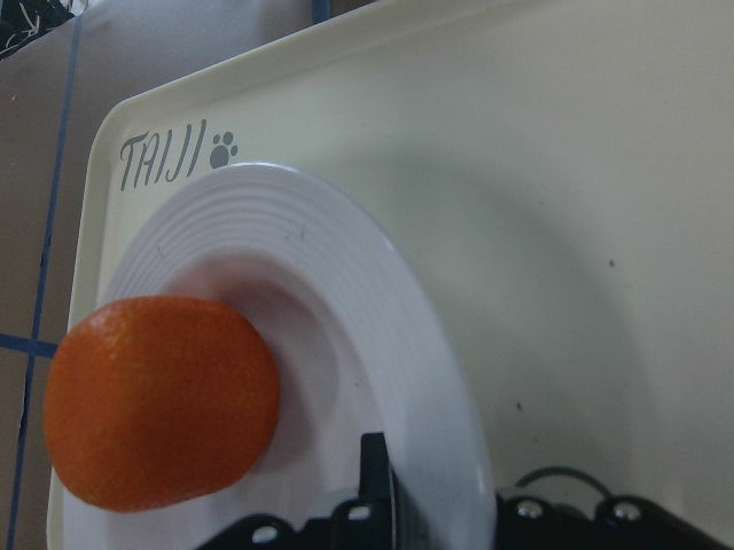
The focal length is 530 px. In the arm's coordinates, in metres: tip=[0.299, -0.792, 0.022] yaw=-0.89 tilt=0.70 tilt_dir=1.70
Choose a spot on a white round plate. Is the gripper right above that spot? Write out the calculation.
White round plate: pixel (264, 240)
Where the gripper would land: (408, 466)
Error right in the image ≈ -0.029 m
Error up in the image ≈ 0.069 m
Image right, in the arm's axes = (cos(yaw), sin(yaw)) = (cos(-0.89), sin(-0.89)) = (0.629, -0.777)
Image up, in the arm's axes = (-sin(yaw), cos(yaw)) = (0.777, 0.629)
Move = error right * image right + error up * image up = -0.029 * (0.629, -0.777) + 0.069 * (0.777, 0.629) = (0.035, 0.066) m
Goal = tip + move = (0.299, -0.792) + (0.035, 0.066) = (0.334, -0.726) m
Length of the move = sqrt(0.035^2 + 0.066^2) = 0.075 m
Lined up (within 0.02 m)? 0.075 >= 0.02, so no
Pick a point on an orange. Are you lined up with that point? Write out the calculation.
Orange: pixel (164, 389)
Where the gripper would land: (408, 466)
Error right in the image ≈ -0.056 m
Error up in the image ≈ 0.025 m
Image right, in the arm's axes = (cos(yaw), sin(yaw)) = (cos(-0.89), sin(-0.89)) = (0.629, -0.777)
Image up, in the arm's axes = (-sin(yaw), cos(yaw)) = (0.777, 0.629)
Move = error right * image right + error up * image up = -0.056 * (0.629, -0.777) + 0.025 * (0.777, 0.629) = (-0.016, 0.059) m
Goal = tip + move = (0.299, -0.792) + (-0.016, 0.059) = (0.283, -0.733) m
Length of the move = sqrt((-0.016)^2 + 0.059^2) = 0.061 m
Lined up (within 0.02 m)? 0.061 >= 0.02, so no
